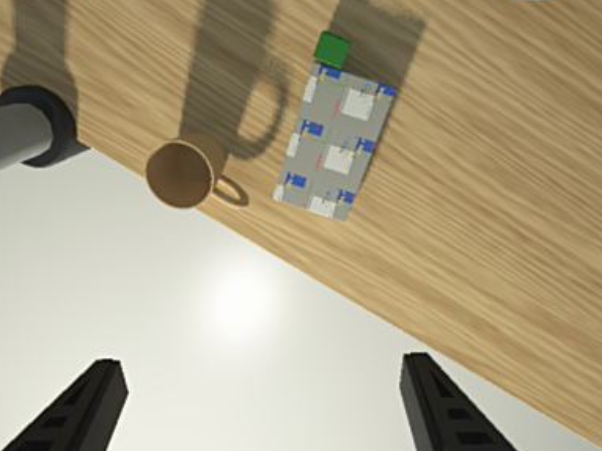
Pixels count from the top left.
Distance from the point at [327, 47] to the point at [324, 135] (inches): 3.7
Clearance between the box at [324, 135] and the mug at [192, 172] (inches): 1.0
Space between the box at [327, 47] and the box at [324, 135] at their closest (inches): 0.2
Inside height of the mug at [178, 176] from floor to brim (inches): 2.5
